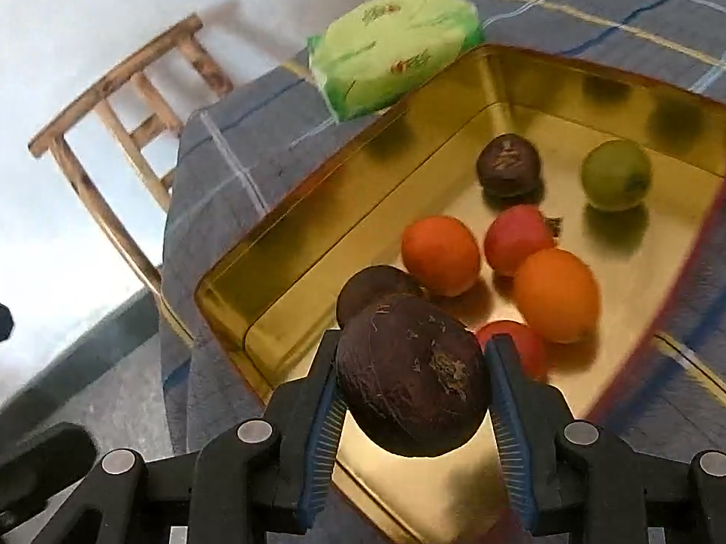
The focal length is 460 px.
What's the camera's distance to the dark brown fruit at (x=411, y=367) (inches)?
4 inches
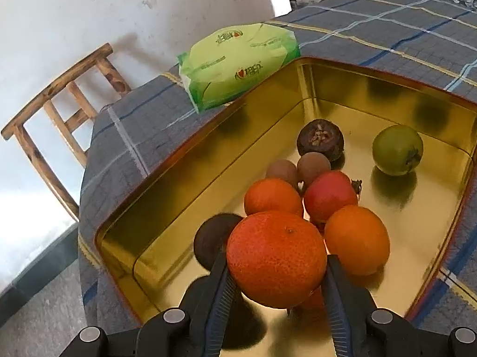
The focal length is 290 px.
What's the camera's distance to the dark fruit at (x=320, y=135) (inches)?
8 inches
